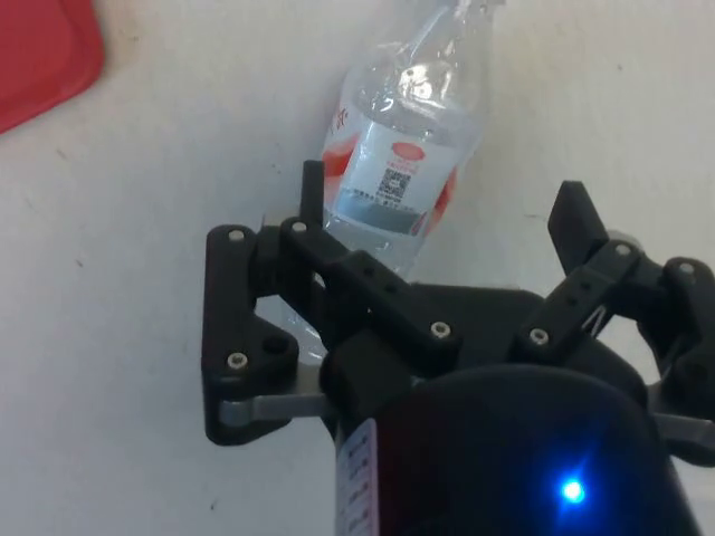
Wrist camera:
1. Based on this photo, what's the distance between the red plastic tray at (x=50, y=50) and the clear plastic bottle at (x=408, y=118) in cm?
16.0 centimetres
